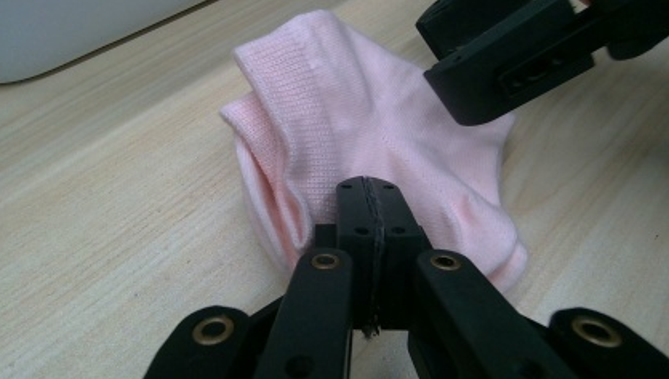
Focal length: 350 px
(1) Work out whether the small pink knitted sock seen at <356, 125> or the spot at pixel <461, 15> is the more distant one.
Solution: spot at pixel <461, 15>
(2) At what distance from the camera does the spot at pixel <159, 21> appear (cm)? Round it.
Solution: 16
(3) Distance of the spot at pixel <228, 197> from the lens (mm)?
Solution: 123
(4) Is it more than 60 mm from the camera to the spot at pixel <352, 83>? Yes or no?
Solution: yes
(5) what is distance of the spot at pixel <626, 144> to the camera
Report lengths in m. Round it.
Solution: 0.14
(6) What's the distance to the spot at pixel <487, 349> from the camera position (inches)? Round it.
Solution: 2
